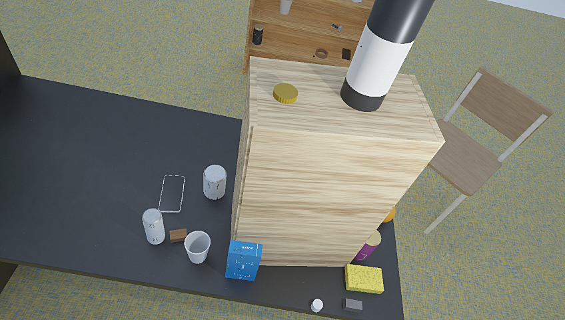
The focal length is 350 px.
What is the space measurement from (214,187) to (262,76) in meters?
0.543

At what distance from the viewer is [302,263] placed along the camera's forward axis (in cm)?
110.0

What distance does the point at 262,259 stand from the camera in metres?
1.059

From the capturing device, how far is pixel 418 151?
27.52 inches

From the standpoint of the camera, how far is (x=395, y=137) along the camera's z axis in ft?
2.194

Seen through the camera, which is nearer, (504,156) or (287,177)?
(287,177)

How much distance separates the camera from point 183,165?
1.283 meters

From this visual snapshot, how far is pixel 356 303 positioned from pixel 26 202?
1.058 metres

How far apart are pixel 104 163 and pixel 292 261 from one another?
73.1 cm

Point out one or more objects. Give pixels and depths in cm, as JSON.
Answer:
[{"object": "block", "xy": [352, 305], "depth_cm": 103.9}, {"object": "cup", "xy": [197, 246], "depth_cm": 108.4}, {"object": "box", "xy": [243, 260], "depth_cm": 95.2}, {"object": "cylinder", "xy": [316, 305], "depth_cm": 102.1}]

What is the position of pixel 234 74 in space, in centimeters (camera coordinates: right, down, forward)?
(-38.5, -69.3, 284.7)

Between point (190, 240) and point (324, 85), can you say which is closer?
point (324, 85)

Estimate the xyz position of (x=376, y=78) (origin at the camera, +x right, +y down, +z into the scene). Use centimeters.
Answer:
(16.9, -14.8, 63.7)

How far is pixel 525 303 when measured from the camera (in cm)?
200.5

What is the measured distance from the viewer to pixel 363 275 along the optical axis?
1.097m

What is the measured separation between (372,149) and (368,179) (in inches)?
3.89

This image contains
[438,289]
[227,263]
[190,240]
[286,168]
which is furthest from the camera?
[438,289]

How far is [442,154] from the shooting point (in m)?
1.988
